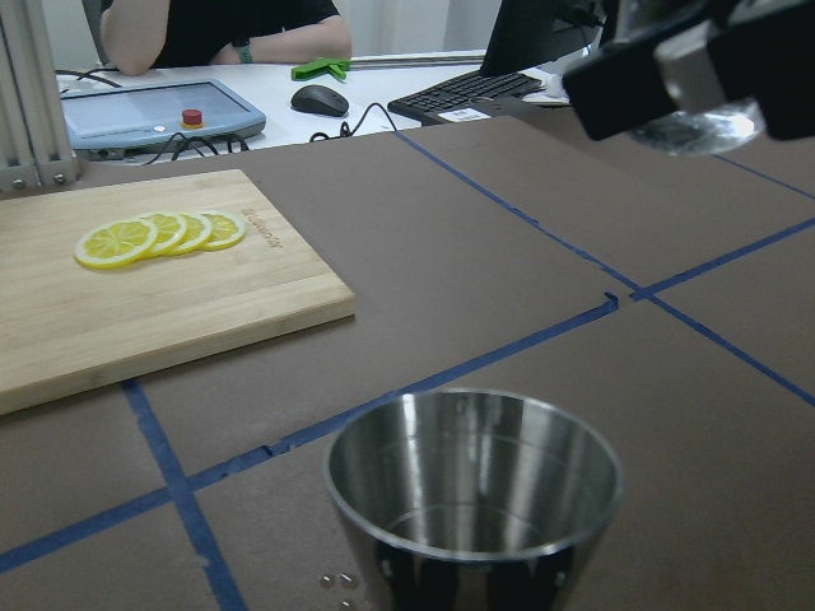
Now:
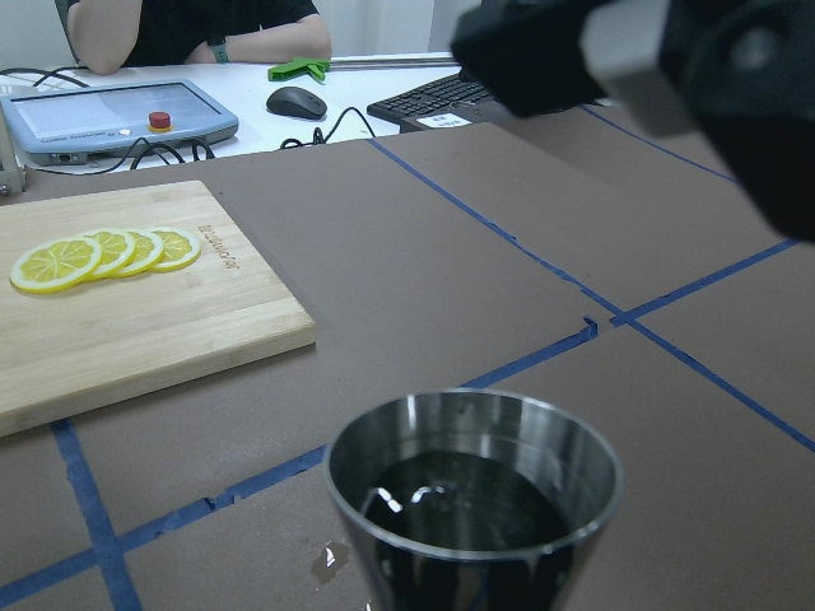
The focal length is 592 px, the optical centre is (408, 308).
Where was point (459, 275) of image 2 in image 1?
[485, 255]
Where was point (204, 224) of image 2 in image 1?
[247, 208]
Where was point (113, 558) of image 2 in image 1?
[186, 495]
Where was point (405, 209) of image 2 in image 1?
[432, 195]
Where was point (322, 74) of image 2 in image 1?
[343, 73]
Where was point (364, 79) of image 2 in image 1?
[384, 77]
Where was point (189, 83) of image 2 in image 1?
[217, 82]
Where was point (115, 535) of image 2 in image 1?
[185, 476]
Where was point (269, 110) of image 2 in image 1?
[293, 107]
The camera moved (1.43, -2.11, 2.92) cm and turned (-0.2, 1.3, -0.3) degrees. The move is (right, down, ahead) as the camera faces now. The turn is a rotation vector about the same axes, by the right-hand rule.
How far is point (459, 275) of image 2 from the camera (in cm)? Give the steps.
Same point in image 1: (485, 255)
Lens distortion: small
Without the rotation = (485, 255) rotated by (0.2, -1.3, 0.3) degrees = (472, 253)
Parallax in y = 253 − 275 = -22 px
Pixels from centre = 253 − 308 = -55 px
Depth = (focal length × move down − pixels from centre × move ahead) / parallax = (592 × (-2.11) − (-55) × 2.92) / (-22) = (-1249.12 − (-160.6)) / (-22) = -1088.52 / (-22) = 49.5 cm
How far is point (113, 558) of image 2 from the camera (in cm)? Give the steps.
Same point in image 1: (186, 495)
Lens distortion: small
Without the rotation = (186, 495) rotated by (0.2, -1.3, 0.3) degrees = (170, 493)
Parallax in y = 493 − 558 = -65 px
Pixels from centre = 493 − 308 = 185 px
Depth = (focal length × move down − pixels from centre × move ahead) / parallax = (592 × (-2.11) − 185 × 2.92) / (-65) = (-1249.12 − 540.2) / (-65) = -1789.32 / (-65) = 27.5 cm
